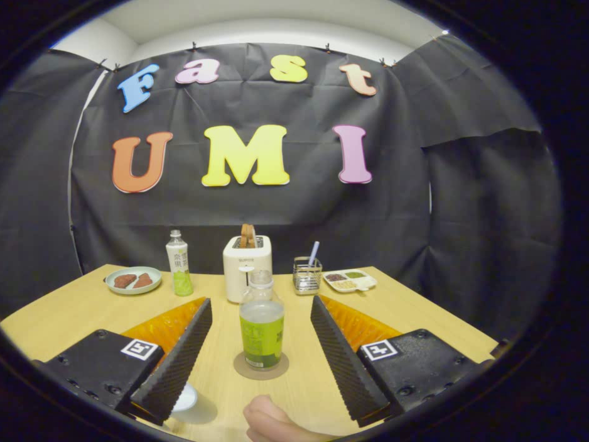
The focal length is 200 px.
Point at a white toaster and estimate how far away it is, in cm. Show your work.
Pixel: (247, 265)
Edge pixels: (223, 270), (272, 267)
Size in pixels = sqrt((272 - 223)**2 + (270 - 267)**2) = 49 px
Real size ~ 12.2 cm
Distance = focal length * real size / size in pixels = 200 * 12.2 / 49 = 49.8 cm
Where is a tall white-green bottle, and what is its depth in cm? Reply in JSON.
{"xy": [178, 262], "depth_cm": 50.9}
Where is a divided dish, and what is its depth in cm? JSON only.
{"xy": [349, 280], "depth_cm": 59.5}
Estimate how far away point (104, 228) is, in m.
0.72
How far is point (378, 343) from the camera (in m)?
0.06
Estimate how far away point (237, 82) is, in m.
0.72
